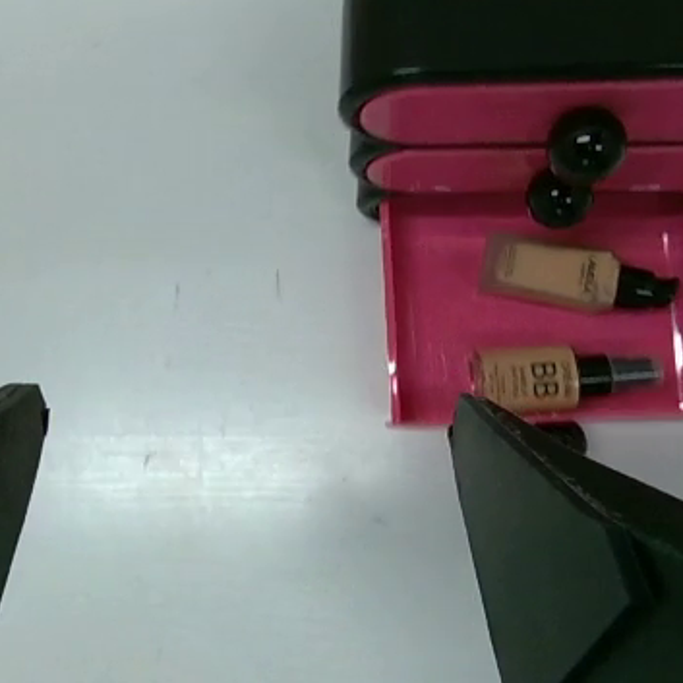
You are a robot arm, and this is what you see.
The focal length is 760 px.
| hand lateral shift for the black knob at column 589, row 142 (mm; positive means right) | 127 |
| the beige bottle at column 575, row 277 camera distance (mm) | 400 |
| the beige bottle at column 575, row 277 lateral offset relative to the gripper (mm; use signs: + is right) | 164 |
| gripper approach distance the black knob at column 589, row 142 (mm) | 159 |
